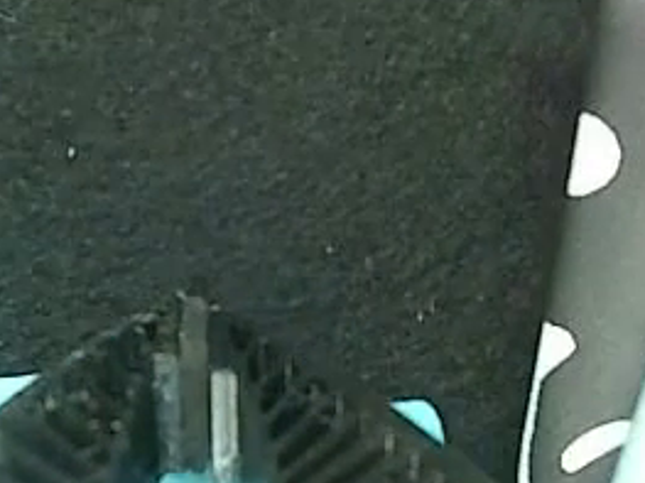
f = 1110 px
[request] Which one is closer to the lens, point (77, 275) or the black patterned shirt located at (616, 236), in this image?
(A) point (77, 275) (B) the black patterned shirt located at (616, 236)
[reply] (B) the black patterned shirt located at (616, 236)
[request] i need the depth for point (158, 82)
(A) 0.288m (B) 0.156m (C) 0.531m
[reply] (B) 0.156m
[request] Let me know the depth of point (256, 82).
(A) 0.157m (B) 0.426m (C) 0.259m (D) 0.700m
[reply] (A) 0.157m
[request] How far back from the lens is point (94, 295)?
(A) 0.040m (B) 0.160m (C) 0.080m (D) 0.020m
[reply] (B) 0.160m
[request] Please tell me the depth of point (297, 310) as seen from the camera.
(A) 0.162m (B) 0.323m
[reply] (A) 0.162m
